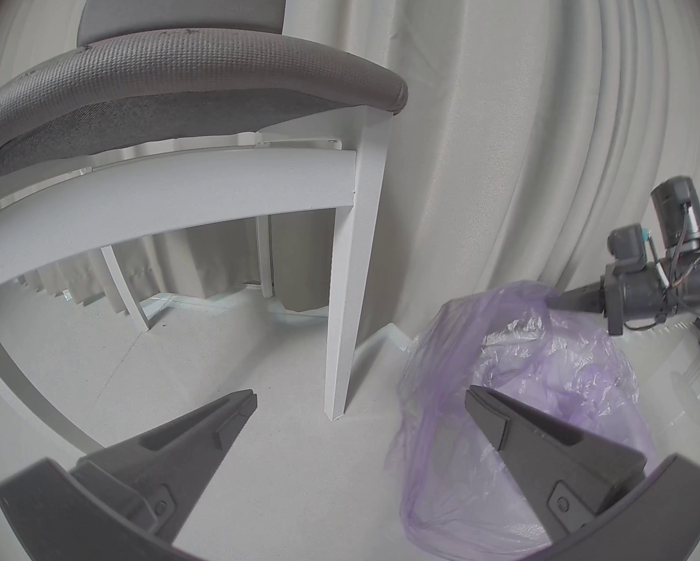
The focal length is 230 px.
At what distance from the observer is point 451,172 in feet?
1.081

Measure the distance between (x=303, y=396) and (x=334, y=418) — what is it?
0.228 ft

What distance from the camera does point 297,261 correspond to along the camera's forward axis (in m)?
0.455

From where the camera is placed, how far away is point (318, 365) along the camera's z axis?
1.413 feet

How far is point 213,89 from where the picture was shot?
0.071 metres

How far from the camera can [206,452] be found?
5.5 cm

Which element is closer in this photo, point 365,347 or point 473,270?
point 473,270

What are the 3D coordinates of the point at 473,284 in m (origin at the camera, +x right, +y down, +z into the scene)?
(0.231, 0.007, 0.393)

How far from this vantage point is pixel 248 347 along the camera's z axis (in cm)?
44.8

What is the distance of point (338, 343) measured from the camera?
23.8 cm

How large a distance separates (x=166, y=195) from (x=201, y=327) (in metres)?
0.477

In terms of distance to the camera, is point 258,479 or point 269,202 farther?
point 258,479

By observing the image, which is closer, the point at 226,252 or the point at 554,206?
the point at 554,206

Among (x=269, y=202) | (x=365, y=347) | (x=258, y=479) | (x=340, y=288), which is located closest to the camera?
(x=269, y=202)

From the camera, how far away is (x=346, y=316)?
218 millimetres

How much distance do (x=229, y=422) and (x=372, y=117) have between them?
178 millimetres

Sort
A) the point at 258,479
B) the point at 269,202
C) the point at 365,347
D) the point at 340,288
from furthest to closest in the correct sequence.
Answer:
the point at 365,347, the point at 258,479, the point at 340,288, the point at 269,202

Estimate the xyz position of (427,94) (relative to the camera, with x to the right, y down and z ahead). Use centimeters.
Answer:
(12.0, -29.1, 28.3)

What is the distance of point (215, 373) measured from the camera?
39.3 cm

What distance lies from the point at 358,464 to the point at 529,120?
569mm

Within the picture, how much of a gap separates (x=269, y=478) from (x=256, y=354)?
0.235 metres

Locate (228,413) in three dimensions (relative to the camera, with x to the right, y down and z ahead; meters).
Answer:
(-0.044, 0.048, 0.070)

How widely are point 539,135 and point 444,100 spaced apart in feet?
0.574
